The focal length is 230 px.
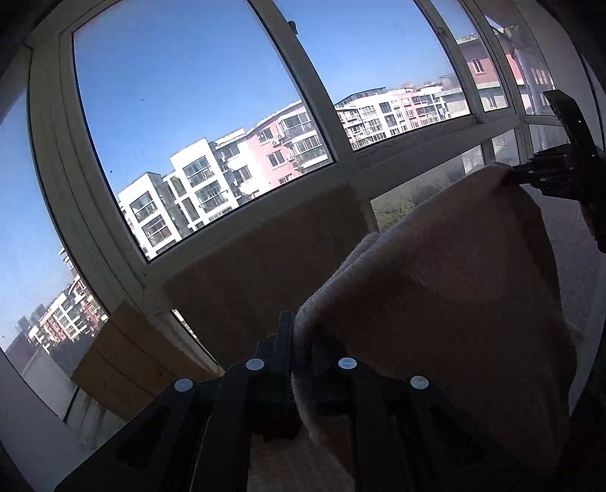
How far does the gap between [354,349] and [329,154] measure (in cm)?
55.8

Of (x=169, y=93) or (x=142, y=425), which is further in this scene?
(x=169, y=93)

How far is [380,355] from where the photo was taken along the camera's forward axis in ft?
0.380

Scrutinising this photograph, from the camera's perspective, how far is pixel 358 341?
4.53 inches

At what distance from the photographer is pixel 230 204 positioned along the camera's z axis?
1.764 feet

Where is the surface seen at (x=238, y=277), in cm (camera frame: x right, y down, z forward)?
(-13.7, 4.7, 49.6)

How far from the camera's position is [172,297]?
0.478 metres

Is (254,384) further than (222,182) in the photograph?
No

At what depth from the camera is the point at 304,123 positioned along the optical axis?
0.530 meters

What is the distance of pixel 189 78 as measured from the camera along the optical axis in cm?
39.3

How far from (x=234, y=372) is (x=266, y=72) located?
636mm

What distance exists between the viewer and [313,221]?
507 mm

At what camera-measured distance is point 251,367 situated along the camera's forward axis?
0.074m

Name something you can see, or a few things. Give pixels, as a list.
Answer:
- beige knitted garment (447, 287)
- large window (181, 125)

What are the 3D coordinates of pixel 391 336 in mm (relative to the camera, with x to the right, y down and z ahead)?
(50, 45, 117)

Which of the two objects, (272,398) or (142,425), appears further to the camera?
(272,398)

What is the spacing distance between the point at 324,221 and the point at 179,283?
0.360m

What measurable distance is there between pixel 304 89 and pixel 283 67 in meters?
0.090
